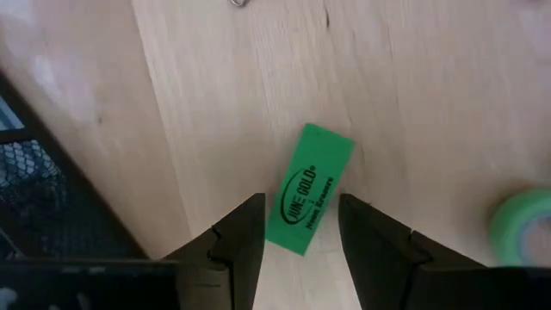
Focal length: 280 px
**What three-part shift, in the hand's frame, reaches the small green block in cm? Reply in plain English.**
0.1cm right, 1.1cm up and 0.8cm back, relative to the hand.

